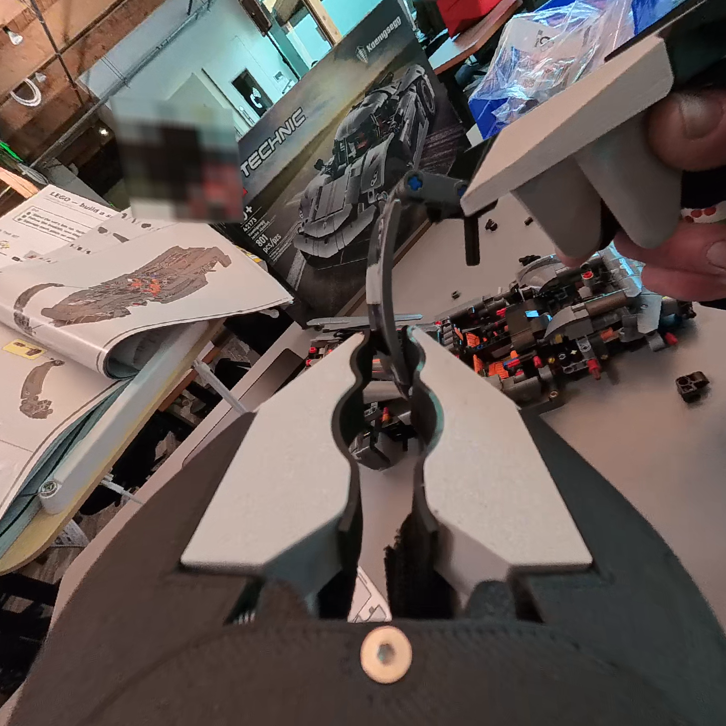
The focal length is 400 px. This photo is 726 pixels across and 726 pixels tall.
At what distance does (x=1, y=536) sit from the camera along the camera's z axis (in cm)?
32.6

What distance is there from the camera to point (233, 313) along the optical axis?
423 millimetres

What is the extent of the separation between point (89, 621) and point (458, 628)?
51mm

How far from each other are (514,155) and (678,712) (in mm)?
123

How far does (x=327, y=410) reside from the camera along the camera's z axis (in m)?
0.095

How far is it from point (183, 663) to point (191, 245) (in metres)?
0.529

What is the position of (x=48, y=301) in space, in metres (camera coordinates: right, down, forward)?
(-0.288, -0.056, 0.395)

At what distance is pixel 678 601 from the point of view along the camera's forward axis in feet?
0.178

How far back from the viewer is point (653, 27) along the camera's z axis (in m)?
0.130

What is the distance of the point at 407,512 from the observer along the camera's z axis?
31.5 centimetres

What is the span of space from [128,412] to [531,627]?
1.311 feet

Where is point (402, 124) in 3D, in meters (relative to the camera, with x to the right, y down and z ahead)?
(0.062, -0.358, 0.615)

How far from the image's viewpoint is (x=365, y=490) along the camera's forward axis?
0.362 meters

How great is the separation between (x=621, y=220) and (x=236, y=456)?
137 mm

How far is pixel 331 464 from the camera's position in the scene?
8.1 centimetres

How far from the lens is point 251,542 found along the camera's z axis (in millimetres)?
67

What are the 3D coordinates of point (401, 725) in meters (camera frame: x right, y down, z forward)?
(0.004, 0.039, 0.042)
